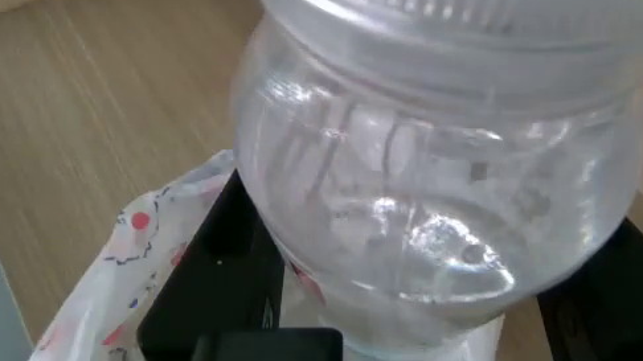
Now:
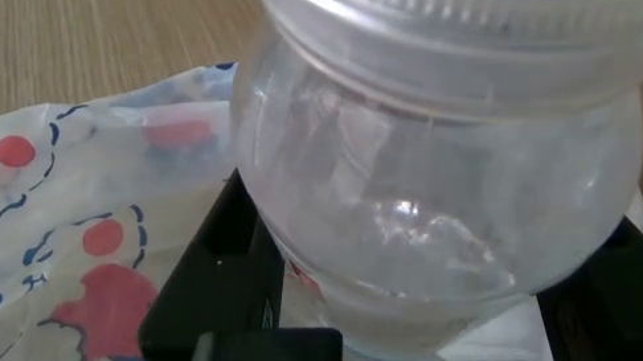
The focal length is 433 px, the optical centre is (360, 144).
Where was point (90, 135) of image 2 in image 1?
[173, 202]
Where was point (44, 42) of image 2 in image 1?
[87, 133]
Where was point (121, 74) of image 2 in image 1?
[149, 146]
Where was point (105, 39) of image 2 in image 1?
[128, 121]
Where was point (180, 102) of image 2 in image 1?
[219, 174]
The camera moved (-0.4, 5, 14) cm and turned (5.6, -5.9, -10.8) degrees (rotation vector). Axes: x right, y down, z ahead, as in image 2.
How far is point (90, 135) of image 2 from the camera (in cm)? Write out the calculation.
In image 1: (173, 202)
Lens distortion: small
With the camera's turn undone = (173, 202) rotated by (-5.6, 5.9, 10.8) degrees = (210, 211)
Parallax in x = 210 − 90 = 120 px
Pixels from centre = 210 − 360 = -150 px
Depth = (focal length × move right − pixels from centre × move ahead) ÷ parallax = (433 × (-0.4) − (-150) × 14) ÷ 120 = (-173.2 − (-2100)) ÷ 120 = 1926.8 ÷ 120 = 16.1 cm
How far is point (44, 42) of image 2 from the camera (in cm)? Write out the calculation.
In image 1: (87, 133)
Lens distortion: small
With the camera's turn undone = (87, 133) rotated by (-5.6, 5.9, 10.8) degrees = (149, 131)
Parallax in x = 149 − 44 = 105 px
Pixels from centre = 149 − 360 = -211 px
Depth = (focal length × move right − pixels from centre × move ahead) ÷ parallax = (433 × (-0.4) − (-211) × 14) ÷ 105 = (-173.2 − (-2954)) ÷ 105 = 2780.8 ÷ 105 = 26.5 cm
